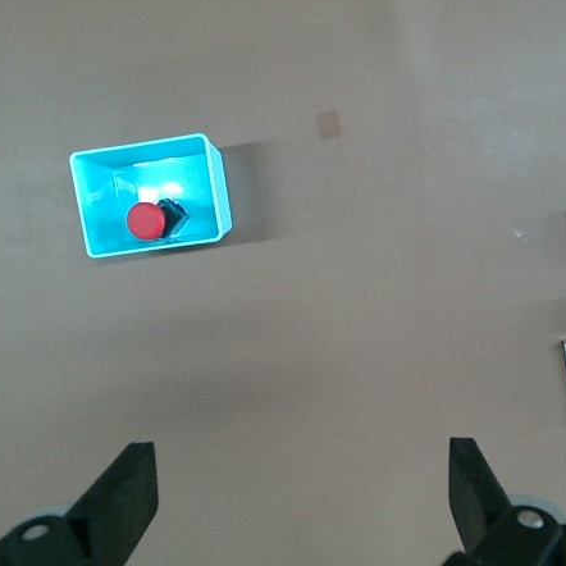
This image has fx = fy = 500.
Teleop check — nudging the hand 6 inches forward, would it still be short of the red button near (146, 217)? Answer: yes
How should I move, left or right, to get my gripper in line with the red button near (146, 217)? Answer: left
